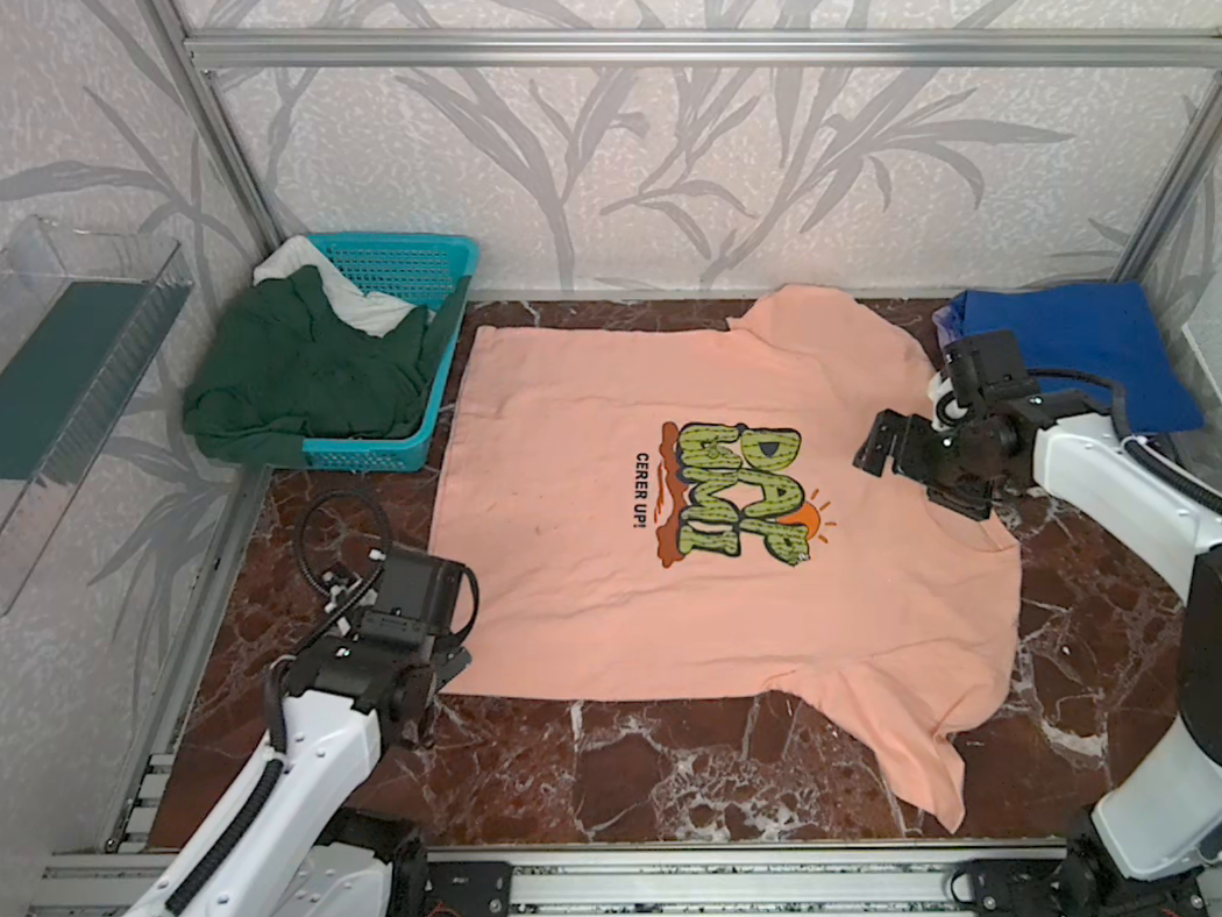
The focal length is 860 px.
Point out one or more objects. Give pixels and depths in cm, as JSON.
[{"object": "white t-shirt", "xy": [376, 313], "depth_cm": 121.0}, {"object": "dark green t-shirt", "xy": [274, 370], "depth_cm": 105.8}]
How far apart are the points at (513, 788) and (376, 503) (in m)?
0.373
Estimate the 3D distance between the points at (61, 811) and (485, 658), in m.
0.406
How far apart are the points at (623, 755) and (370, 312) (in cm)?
70.1
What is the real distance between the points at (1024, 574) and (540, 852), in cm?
58.4
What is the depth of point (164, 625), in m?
0.964
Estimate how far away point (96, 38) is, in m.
0.853
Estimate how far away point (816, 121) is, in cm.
107.8
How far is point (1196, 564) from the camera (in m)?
0.489
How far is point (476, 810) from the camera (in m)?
0.806
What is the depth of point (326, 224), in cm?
117.8
